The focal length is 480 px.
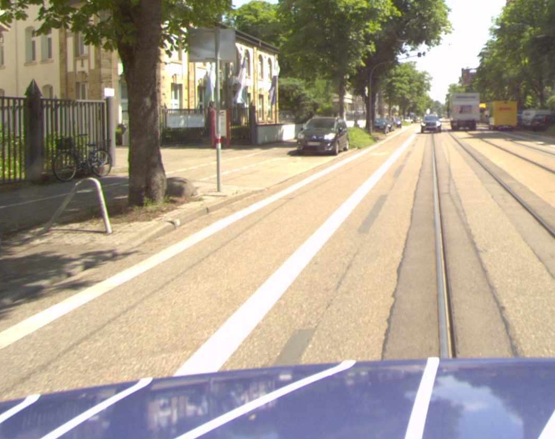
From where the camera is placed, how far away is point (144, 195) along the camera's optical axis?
8.93 metres

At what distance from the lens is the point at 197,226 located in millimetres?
8830

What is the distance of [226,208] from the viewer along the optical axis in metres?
9.91

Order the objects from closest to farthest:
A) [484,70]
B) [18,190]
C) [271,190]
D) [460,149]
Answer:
[271,190] < [18,190] < [460,149] < [484,70]

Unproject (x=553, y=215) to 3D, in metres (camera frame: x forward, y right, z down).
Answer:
(6.97, 4.36, 0.06)

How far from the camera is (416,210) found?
326 inches

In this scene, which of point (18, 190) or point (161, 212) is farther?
point (18, 190)

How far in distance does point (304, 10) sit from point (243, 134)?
7128 mm

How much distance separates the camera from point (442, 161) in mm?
15732

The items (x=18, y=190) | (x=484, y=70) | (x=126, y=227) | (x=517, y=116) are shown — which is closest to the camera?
(x=126, y=227)

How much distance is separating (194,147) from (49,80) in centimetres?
1125

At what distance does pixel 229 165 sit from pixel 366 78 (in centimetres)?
2113

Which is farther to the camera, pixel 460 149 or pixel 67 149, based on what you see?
pixel 460 149

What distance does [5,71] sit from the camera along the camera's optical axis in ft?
117

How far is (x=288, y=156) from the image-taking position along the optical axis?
68.4 ft

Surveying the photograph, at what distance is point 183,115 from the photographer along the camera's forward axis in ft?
84.2

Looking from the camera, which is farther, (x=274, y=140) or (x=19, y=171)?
(x=274, y=140)

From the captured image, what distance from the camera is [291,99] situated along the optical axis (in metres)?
55.7

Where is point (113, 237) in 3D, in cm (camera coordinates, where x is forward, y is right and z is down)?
(818, -215, 17)

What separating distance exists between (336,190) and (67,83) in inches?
934

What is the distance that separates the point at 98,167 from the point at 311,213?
7.48 metres

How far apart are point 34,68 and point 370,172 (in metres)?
25.8

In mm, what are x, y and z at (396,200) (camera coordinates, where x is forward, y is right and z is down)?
(9303, 2324, -308)
